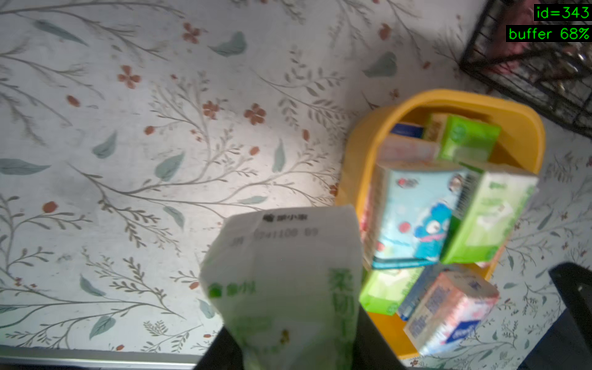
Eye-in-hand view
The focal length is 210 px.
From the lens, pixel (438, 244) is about 143 millimetres away.
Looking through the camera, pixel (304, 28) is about 165 millimetres away.
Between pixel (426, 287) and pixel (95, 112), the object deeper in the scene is pixel (426, 287).
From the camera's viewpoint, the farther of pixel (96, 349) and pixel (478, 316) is pixel (96, 349).
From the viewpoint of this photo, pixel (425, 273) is 203 millimetres away.
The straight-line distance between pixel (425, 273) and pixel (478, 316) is 48 millimetres.
